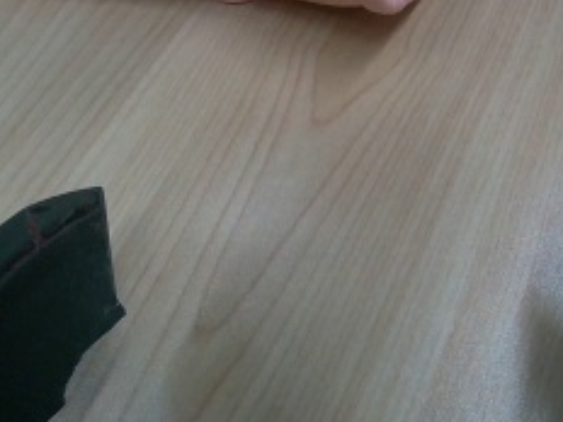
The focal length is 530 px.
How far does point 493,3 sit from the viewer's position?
0.146 meters

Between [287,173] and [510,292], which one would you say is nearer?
[510,292]

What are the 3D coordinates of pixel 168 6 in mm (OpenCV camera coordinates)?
(-35, -65, 166)

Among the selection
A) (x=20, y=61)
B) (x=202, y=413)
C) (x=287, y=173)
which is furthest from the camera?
(x=20, y=61)

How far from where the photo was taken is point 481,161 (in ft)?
0.401

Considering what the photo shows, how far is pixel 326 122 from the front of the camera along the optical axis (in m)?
0.134

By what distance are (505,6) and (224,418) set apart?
0.428ft

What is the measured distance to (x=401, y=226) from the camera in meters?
0.117

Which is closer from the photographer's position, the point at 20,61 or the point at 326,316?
the point at 326,316

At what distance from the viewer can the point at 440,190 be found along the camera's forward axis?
0.120 metres

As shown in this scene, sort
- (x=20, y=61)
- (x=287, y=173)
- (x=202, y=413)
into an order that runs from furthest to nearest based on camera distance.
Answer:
(x=20, y=61)
(x=287, y=173)
(x=202, y=413)

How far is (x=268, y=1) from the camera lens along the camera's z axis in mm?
160

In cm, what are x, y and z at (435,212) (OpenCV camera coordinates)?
(3.5, 0.0, 11.8)

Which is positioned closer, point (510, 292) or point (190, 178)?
point (510, 292)

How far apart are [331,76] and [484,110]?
4.1cm

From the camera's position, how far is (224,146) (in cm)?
13.6

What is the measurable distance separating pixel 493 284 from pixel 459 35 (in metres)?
0.073

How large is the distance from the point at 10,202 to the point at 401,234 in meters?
0.098

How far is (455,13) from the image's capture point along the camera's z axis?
0.146 meters

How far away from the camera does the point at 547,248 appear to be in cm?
10.9

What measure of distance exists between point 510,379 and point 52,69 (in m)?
0.148

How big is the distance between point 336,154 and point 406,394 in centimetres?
5.8

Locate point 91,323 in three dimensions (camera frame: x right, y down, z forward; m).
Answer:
(-0.030, 0.018, 0.086)
